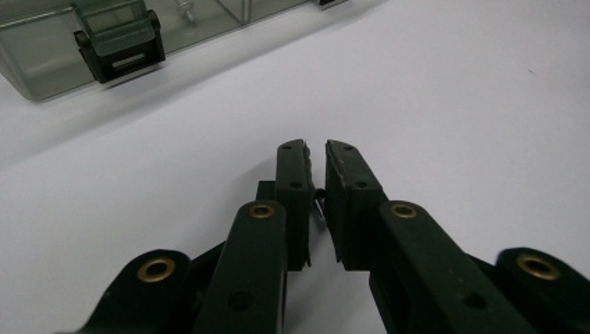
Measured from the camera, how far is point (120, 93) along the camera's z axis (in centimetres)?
12.1

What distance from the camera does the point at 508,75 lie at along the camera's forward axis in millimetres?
168

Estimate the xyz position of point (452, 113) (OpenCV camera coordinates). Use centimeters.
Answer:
(7.7, -2.6, 14.6)

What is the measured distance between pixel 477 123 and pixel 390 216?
0.11 meters

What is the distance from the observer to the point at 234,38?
0.15 metres

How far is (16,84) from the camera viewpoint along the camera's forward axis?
4.08 inches

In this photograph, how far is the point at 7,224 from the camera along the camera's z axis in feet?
0.30

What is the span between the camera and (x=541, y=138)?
0.15 m

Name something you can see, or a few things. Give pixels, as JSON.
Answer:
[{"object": "tiny metal screw", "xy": [317, 208]}]

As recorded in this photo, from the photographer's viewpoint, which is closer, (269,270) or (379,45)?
(269,270)

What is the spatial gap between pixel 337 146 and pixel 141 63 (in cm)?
8.8

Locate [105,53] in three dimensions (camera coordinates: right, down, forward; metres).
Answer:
(-0.066, -0.039, 0.104)

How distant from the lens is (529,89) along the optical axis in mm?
165

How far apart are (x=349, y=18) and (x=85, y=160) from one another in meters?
0.15

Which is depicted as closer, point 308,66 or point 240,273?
point 240,273

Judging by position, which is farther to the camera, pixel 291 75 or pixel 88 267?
pixel 291 75

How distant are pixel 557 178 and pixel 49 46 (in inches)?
8.16

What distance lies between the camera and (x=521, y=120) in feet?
0.50
